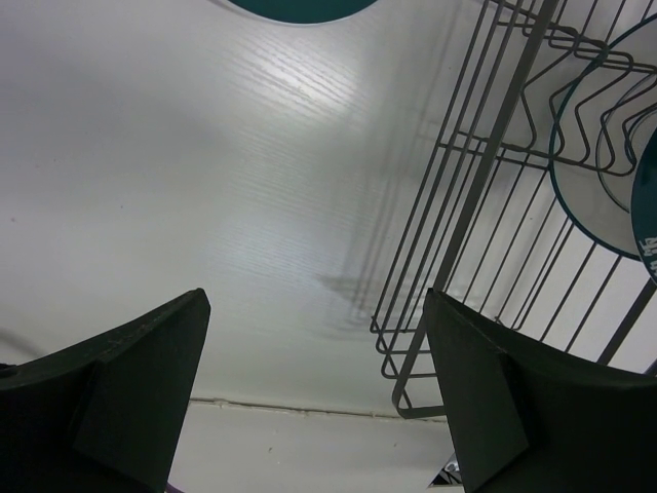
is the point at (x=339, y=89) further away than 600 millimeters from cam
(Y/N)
N

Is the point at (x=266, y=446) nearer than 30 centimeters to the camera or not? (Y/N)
N

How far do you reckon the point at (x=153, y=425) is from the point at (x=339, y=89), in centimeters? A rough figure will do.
26 centimeters

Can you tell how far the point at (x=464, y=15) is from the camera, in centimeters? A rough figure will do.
31 centimeters

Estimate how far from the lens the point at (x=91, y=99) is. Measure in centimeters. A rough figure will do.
26 centimeters

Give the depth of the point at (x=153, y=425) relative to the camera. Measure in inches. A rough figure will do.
4 inches

